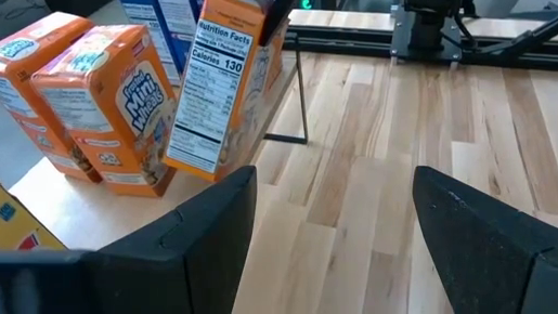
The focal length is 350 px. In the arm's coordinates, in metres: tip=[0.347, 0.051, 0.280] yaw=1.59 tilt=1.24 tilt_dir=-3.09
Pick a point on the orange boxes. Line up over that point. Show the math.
Orange boxes: pixel (101, 102)
Spot straight below the gripper: below the image
Offset right in the image: about -0.145 m
Offset up in the image: about 0.106 m
Image right, in the arm's axes = (cos(yaw), sin(yaw)) = (cos(1.59), sin(1.59)) = (-0.019, 1.000)
Image up, in the arm's axes = (-sin(yaw), cos(yaw)) = (-1.000, -0.019)
Move = offset right * image right + offset up * image up = -0.145 * (-0.019, 1.000) + 0.106 * (-1.000, -0.019) = (-0.103, -0.147) m
New position = tip + move = (0.347, 0.051) + (-0.103, -0.147) = (0.244, -0.096) m
Length of the move = sqrt((-0.103)^2 + (-0.147)^2) = 0.179 m
Already lined up (within 0.02 m)? 0.179 >= 0.02, so no
